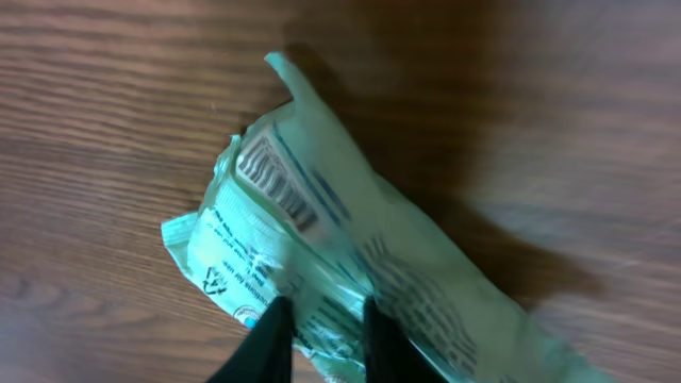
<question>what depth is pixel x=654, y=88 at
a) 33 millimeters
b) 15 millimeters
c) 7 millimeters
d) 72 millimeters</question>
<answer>d</answer>
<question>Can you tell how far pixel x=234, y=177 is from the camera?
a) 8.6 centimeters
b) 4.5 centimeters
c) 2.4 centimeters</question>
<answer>a</answer>
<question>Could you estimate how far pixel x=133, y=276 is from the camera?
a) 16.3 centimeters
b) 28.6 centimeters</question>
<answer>a</answer>
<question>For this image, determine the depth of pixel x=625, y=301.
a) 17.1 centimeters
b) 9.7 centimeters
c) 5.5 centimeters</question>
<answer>b</answer>
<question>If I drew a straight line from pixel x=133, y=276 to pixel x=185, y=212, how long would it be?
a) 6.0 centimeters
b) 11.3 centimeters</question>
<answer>a</answer>
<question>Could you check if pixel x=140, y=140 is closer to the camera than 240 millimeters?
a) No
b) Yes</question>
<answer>b</answer>
